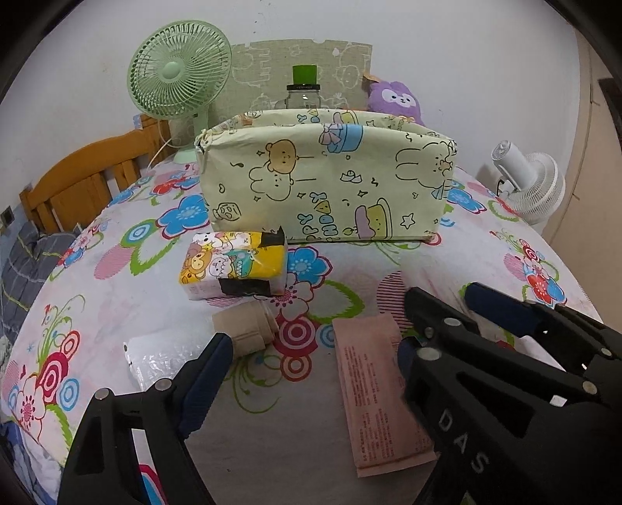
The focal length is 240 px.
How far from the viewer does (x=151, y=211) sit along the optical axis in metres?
0.27

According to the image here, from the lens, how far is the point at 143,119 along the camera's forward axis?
0.43 m

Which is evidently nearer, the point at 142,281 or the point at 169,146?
the point at 142,281

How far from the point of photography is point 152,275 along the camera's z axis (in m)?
0.18

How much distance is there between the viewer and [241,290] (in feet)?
0.51

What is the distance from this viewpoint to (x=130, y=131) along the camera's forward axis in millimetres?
454

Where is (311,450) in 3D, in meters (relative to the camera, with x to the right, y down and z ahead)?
(-0.001, 0.085, 0.090)

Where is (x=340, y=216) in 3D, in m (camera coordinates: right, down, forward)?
(0.021, -0.042, 0.182)

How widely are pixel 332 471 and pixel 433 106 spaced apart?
31.73 inches

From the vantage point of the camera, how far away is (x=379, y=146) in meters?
0.14

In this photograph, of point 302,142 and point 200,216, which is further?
point 200,216

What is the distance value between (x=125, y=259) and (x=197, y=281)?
131 mm

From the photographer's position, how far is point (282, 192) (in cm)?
16.2

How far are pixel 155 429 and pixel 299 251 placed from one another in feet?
0.54

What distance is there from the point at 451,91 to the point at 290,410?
2.738ft

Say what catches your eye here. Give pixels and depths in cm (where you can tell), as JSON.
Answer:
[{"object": "cartoon tissue pack", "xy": [237, 267], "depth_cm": 14.8}, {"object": "pink paper packet", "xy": [381, 388], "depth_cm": 10.3}, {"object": "clear bubble bag", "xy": [155, 361]}, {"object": "pale yellow fabric box", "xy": [326, 186], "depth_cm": 16.3}, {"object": "wooden chair", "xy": [85, 182]}, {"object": "beige roll", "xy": [243, 326], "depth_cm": 12.9}]

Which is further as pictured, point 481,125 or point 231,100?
point 481,125

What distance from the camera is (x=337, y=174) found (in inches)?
6.19
